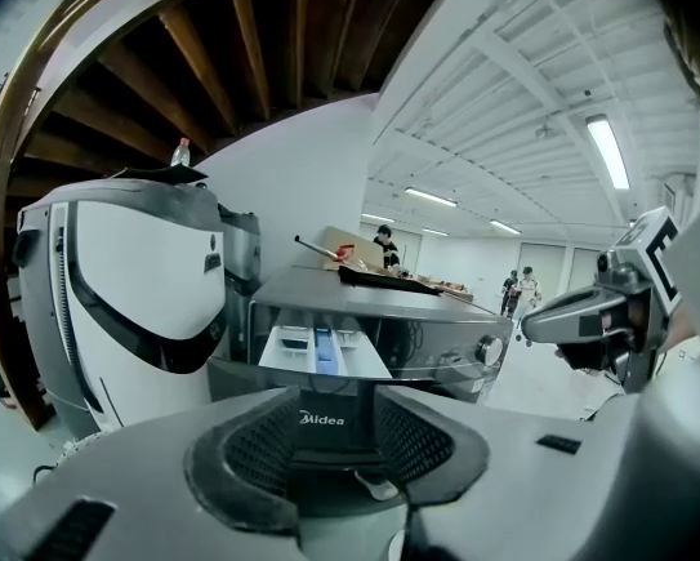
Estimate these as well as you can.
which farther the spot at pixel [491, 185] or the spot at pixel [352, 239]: the spot at pixel [491, 185]
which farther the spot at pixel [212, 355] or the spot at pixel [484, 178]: the spot at pixel [484, 178]
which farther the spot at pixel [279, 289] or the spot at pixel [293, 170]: the spot at pixel [293, 170]
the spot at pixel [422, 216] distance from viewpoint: 4.9 m
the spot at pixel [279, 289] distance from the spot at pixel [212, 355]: 0.4 m
